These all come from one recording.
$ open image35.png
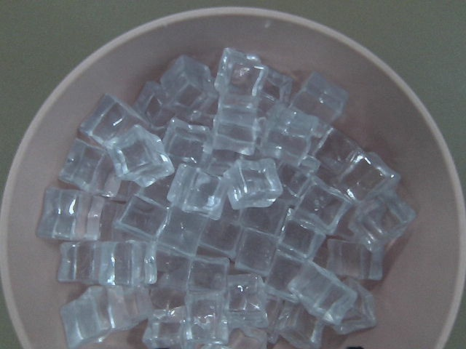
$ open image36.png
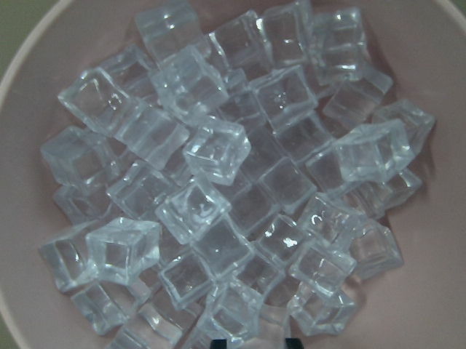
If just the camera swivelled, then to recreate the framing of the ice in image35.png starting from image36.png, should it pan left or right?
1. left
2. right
1
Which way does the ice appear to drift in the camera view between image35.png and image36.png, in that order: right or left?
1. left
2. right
1
